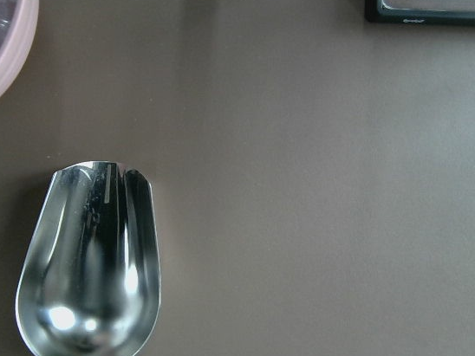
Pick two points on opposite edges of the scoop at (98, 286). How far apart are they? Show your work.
Real size ≈ 9.8 cm
Edge pixels: (23, 265), (158, 304)
Size in the image = √((158 - 23)² + (304 - 265)²) = 141 px
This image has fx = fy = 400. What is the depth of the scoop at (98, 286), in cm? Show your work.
Depth = focal length × real size / size in the image = 400 × 9.8 / 141 = 27.8 cm
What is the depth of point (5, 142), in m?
0.306
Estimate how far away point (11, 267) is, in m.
0.313
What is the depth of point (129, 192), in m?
0.300
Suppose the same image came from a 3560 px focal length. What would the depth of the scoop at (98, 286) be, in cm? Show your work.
Depth = focal length × real size / size in the image = 3560 × 9.8 / 141 = 247.4 cm
